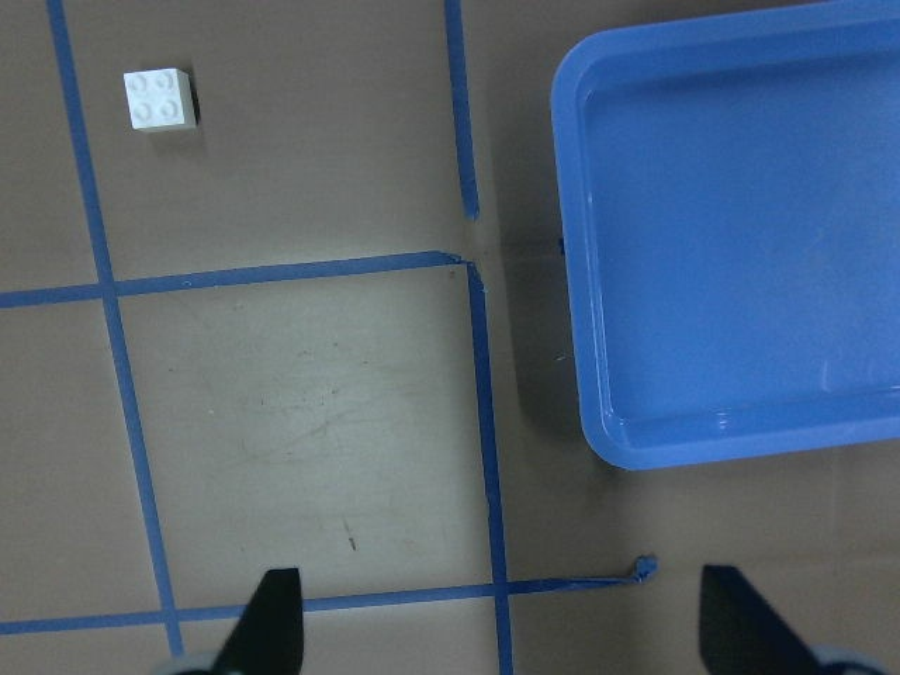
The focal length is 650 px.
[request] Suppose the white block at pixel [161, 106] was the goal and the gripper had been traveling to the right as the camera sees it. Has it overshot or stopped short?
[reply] overshot
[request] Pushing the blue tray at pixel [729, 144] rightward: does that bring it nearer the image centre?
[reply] no
